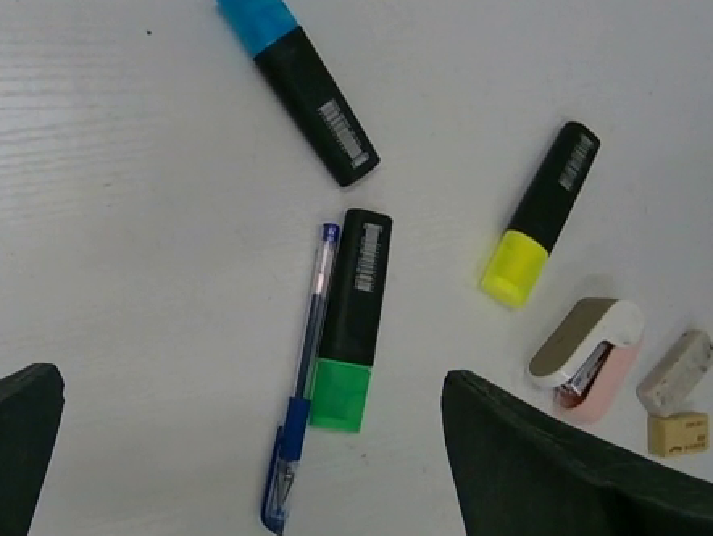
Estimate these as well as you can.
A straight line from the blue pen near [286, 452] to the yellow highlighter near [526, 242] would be 161 millimeters long.
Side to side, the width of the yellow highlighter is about 25 millimeters.
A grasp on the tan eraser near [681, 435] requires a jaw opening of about 23 millimeters.
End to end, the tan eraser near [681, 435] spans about 35 millimeters.
